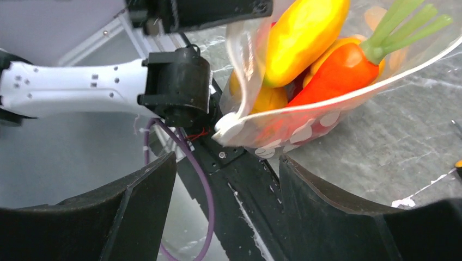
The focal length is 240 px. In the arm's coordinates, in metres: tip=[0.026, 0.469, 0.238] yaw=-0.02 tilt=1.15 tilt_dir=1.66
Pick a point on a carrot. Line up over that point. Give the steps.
Carrot: at (347, 73)
Where the gripper would land: (266, 180)
Offset right in the image ≈ 0.089 m
Offset up in the image ≈ 0.074 m
Image right, in the arm's axes = (cos(yaw), sin(yaw)) = (cos(-0.02), sin(-0.02)) = (1.000, -0.020)
Image up, in the arm's axes = (-sin(yaw), cos(yaw)) = (0.020, 1.000)
Move = offset right × image right + offset up × image up = 0.089 × (1.000, -0.020) + 0.074 × (0.020, 1.000) = (0.090, 0.072) m
New position = tip + move = (0.026, 0.469) + (0.090, 0.072) = (0.116, 0.541) m
Length of the move = √(0.090² + 0.072²) = 0.115 m
Lined up to begin with (within 0.02 m)? 0.115 ≥ 0.02, so no
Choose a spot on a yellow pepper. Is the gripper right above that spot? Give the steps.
Yellow pepper: at (305, 31)
Where the gripper would land: (266, 180)
Offset right in the image ≈ 0.059 m
Offset up in the image ≈ 0.120 m
Image right, in the arm's axes = (cos(yaw), sin(yaw)) = (cos(-0.02), sin(-0.02)) = (1.000, -0.020)
Image up, in the arm's axes = (-sin(yaw), cos(yaw)) = (0.020, 1.000)
Move = offset right × image right + offset up × image up = 0.059 × (1.000, -0.020) + 0.120 × (0.020, 1.000) = (0.061, 0.119) m
New position = tip + move = (0.026, 0.469) + (0.061, 0.119) = (0.087, 0.588) m
Length of the move = √(0.061² + 0.119²) = 0.134 m
Lined up (within 0.02 m)? 0.134 ≥ 0.02, so no
